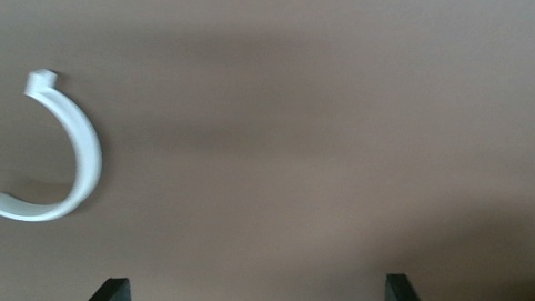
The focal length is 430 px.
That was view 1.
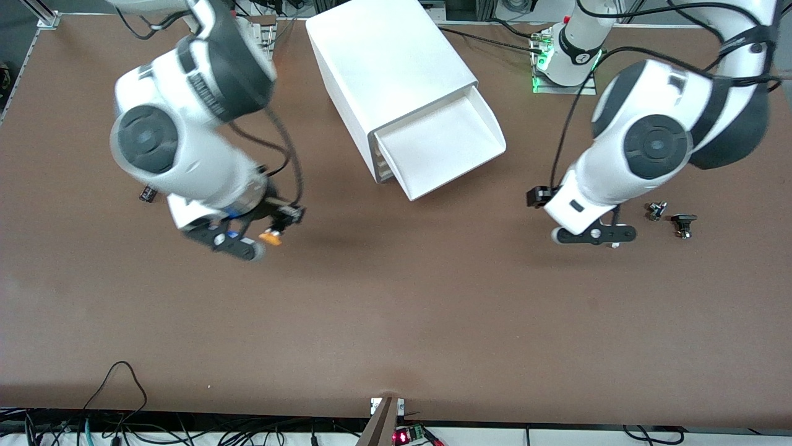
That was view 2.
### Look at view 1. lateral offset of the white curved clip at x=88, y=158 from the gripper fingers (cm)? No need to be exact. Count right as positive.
-21

